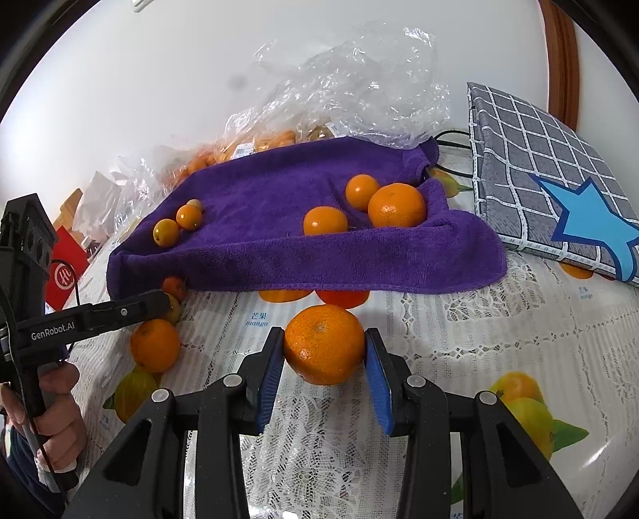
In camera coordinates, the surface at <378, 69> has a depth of 235 millimetres.
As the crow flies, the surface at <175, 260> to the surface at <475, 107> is 393 millimetres.
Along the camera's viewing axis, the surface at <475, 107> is 229 millimetres out.
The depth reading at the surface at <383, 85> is 253 millimetres.
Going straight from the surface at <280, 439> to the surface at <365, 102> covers 372 millimetres.
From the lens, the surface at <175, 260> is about 175 millimetres away.
